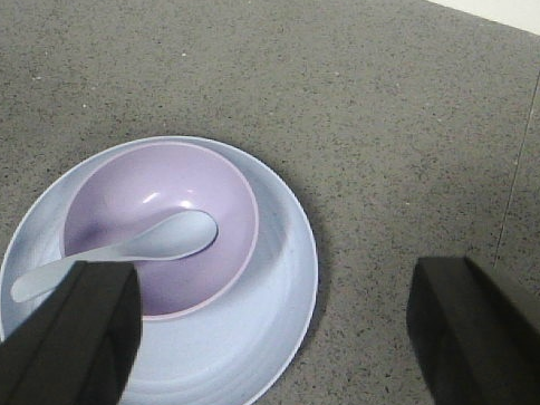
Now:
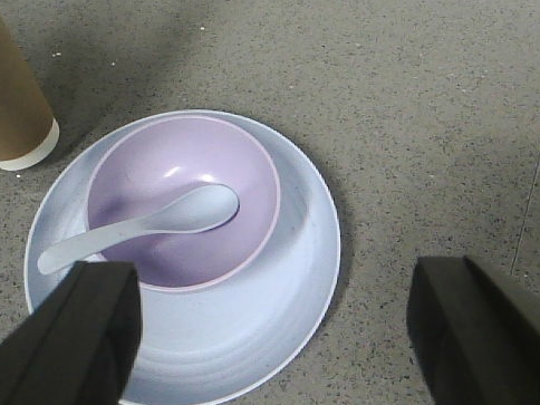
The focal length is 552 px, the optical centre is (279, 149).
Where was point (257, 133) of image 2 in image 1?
[236, 159]
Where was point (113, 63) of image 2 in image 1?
[93, 87]
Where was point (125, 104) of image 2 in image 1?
[105, 128]
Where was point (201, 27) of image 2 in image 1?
[182, 53]
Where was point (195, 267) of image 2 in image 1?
[172, 294]
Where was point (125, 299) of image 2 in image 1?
on the gripper
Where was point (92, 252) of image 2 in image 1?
hidden
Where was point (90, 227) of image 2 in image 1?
[66, 253]
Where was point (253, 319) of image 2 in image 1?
[230, 348]
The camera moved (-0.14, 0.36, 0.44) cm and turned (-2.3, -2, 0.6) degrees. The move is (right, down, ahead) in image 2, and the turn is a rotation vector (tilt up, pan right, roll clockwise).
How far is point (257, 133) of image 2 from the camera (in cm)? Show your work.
In image 1: (236, 159)
Lens distortion: small
Without the rotation = (236, 159) rotated by (2.3, 2, -0.6) degrees = (255, 137)
Disparity in y = 137 − 133 = 4 px, too small to triangulate
Depth by eye ≈ 44.0 cm
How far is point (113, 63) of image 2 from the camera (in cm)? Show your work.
In image 1: (93, 87)
Lens distortion: small
Without the rotation = (93, 87) rotated by (2.3, 2, -0.6) degrees = (113, 67)
Disparity in y = 67 − 63 = 4 px, too small to triangulate
Depth by eye ≈ 51.4 cm
